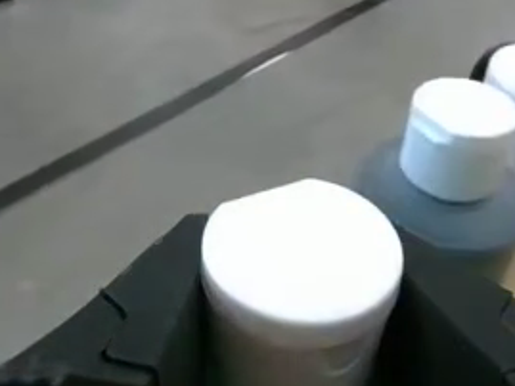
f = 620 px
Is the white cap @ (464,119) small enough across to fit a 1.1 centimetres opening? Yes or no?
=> No
